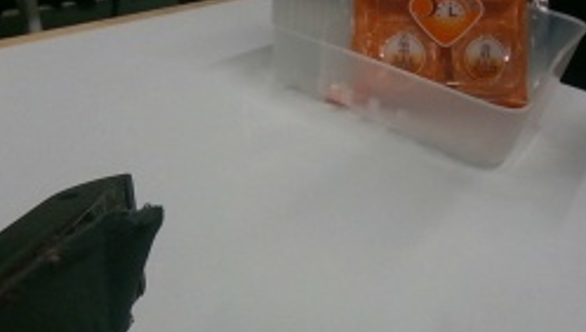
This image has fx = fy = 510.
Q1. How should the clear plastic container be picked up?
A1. Grip its rim gently, keeping it level.

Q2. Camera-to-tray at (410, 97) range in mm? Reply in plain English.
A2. Maybe 372 mm.

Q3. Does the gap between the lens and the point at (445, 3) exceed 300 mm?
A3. Yes.

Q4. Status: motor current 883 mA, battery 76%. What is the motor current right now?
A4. The motor current is 883 mA.

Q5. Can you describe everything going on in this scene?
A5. A translucent plastic container sits on a plain white or pale grey surface, with shiny orange packaging inside it. A dark gripper finger reaches in from the lower left, and the background past the edge of the surface is dark. Nothing appears to be held at the visible fingertip.

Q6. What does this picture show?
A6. It shows a dark gripper finger near a translucent container holding shiny orange packaging on a pale surface.

